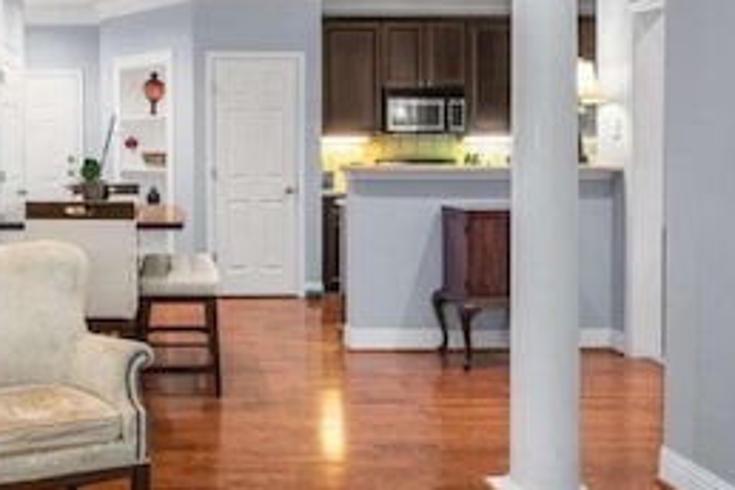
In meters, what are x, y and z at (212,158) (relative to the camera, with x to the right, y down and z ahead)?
(-1.34, -0.75, 7.28)

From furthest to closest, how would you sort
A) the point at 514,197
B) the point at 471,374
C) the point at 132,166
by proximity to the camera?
the point at 132,166
the point at 471,374
the point at 514,197

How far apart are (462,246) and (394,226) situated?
48 cm

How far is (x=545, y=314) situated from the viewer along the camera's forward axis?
3.18 m

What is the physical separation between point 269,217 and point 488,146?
2328mm

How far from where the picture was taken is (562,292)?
319 centimetres

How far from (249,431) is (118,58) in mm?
4942

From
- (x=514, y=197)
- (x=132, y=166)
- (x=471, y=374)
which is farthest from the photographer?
(x=132, y=166)

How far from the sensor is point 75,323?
9.37ft

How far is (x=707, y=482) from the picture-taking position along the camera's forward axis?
3.36 metres

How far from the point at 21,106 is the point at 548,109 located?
5.09 meters

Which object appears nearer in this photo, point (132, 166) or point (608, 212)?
point (608, 212)

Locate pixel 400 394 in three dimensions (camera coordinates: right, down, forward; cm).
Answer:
(13, 74, 459)

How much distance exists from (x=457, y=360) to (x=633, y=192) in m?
1.44

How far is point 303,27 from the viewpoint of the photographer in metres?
7.35

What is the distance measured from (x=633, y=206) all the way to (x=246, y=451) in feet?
9.91

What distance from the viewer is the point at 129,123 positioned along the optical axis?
25.4ft

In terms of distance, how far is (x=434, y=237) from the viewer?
5610 millimetres

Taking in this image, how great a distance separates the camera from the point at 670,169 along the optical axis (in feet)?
11.5

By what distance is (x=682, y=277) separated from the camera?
3.47 meters

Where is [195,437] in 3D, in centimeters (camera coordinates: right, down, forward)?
(-76, 82, 375)

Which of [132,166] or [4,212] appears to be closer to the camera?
[4,212]

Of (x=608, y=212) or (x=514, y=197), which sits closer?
(x=514, y=197)
